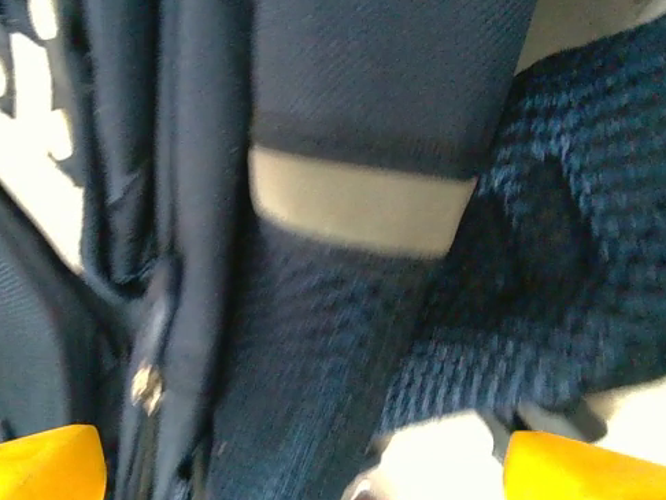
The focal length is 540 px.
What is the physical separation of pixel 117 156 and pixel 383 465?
12.3 centimetres

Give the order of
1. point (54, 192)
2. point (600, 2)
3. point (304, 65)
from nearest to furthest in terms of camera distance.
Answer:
point (304, 65)
point (600, 2)
point (54, 192)

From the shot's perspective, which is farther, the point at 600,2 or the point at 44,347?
the point at 44,347

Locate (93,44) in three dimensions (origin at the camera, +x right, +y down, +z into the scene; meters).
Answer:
(-0.055, -0.047, 0.120)

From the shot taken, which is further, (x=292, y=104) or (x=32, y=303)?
(x=32, y=303)

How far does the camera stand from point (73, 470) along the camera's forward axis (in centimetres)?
8.0

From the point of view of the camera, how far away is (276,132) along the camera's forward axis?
80 millimetres

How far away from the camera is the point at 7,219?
0.597ft

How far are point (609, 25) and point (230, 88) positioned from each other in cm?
7.4

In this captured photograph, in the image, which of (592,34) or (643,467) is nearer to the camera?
(643,467)

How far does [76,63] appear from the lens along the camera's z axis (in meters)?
0.130

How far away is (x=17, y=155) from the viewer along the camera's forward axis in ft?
0.565

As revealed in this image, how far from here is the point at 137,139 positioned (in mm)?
119

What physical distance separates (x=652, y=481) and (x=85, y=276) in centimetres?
13.4

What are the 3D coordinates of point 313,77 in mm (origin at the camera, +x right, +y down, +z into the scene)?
(-3, -24, 75)

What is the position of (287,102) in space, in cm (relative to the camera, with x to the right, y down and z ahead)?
(-0.7, -2.2, 7.8)

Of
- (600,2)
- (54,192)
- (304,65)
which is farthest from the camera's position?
(54,192)

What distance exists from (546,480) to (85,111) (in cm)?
12.6

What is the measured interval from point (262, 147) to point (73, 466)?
5.7 centimetres

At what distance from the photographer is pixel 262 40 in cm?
8.0

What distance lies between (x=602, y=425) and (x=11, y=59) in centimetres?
19.1

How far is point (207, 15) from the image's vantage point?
0.089 meters

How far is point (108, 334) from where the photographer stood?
6.33 inches
